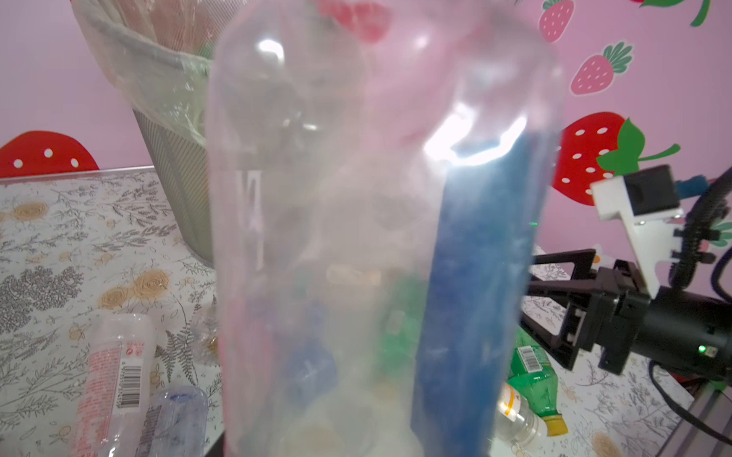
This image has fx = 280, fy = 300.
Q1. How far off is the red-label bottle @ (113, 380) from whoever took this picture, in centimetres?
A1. roughly 24.3 cm

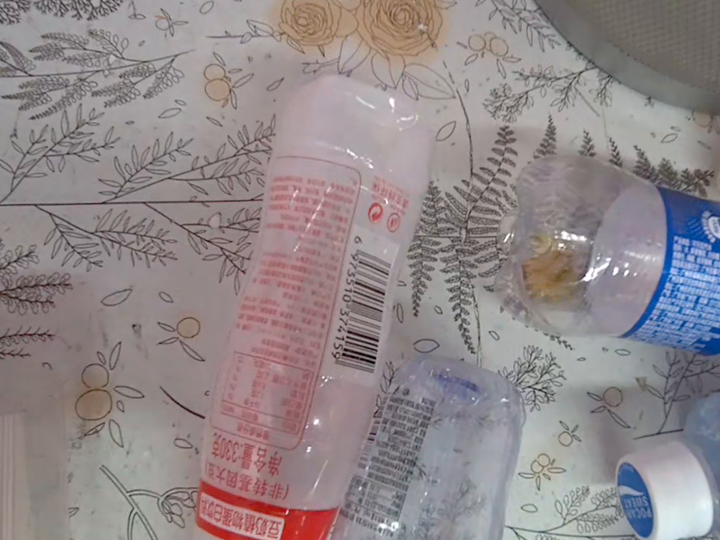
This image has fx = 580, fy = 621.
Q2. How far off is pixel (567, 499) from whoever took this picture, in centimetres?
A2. roughly 22.3 cm

